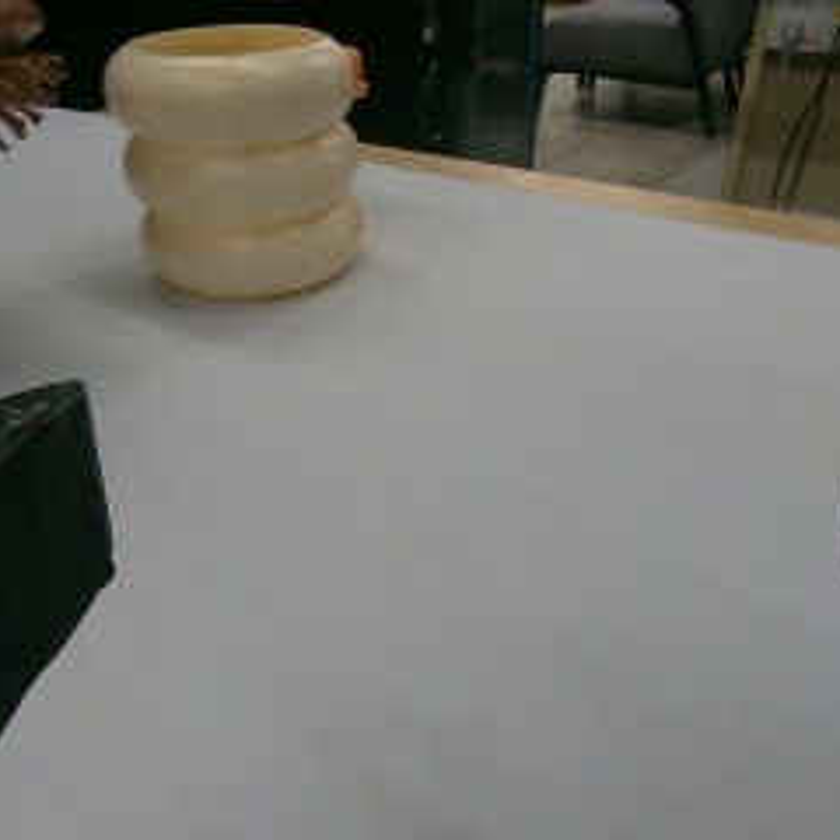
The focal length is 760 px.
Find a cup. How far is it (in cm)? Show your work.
Pixel: (239, 159)
Endpoints: (124, 162), (358, 162)
Size in the image = 358 − 124 = 234 px
Physical size ≈ 9.8 cm
Distance from the camera = focal length × physical size / size in the image = 760 × 9.8 / 234 = 31.8 cm
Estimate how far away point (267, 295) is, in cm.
33.6
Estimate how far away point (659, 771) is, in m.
0.156
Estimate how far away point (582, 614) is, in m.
0.191
